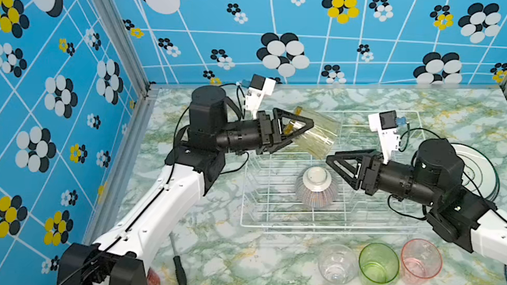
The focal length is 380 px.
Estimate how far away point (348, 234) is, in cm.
91.8
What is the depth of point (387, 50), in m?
1.18
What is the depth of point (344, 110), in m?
1.17
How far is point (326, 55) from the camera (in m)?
1.19
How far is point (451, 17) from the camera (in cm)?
107.7
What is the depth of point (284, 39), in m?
1.14
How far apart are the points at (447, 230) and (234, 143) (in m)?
0.38
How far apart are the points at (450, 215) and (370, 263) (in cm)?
32.9
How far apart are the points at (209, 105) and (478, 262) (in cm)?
70.2
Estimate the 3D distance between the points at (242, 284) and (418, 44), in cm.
82.2
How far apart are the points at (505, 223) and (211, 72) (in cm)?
94.9
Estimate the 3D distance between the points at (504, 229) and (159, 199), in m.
0.49
